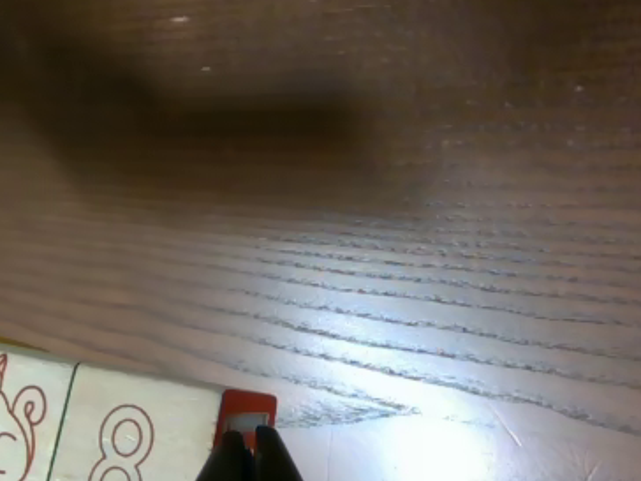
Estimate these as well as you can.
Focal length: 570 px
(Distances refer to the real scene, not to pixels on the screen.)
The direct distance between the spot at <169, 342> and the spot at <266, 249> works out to 0.06 m.
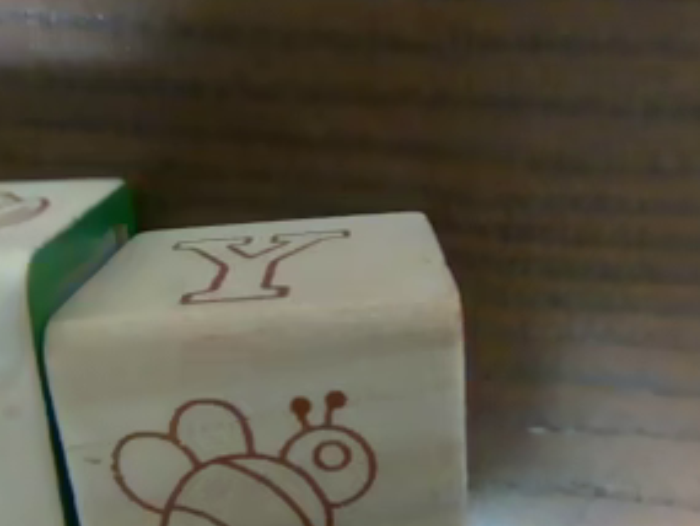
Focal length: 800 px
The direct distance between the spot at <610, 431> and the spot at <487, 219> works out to 0.03 m.
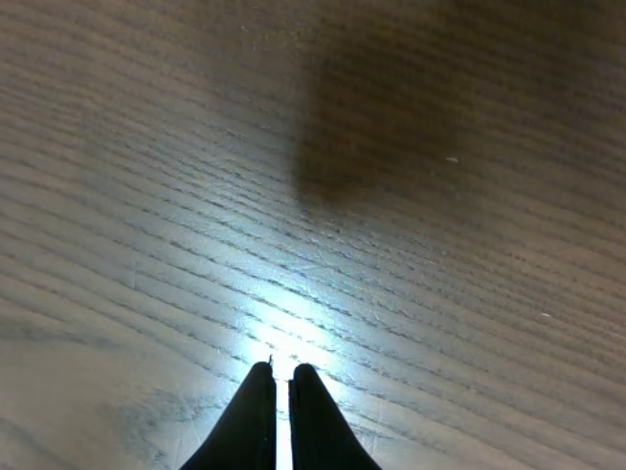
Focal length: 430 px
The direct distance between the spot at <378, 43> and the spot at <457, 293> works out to 0.08 m.
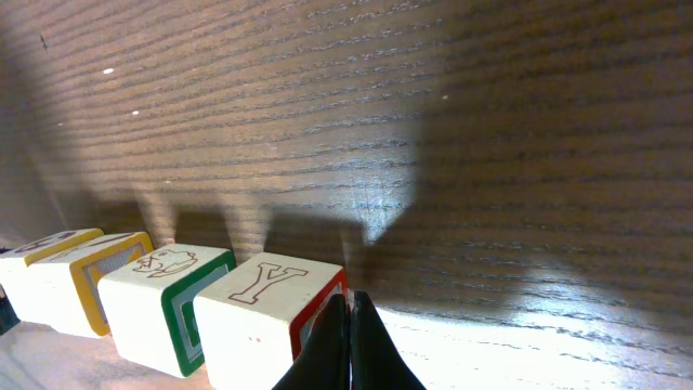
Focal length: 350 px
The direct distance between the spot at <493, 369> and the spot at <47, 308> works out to 0.15 m.
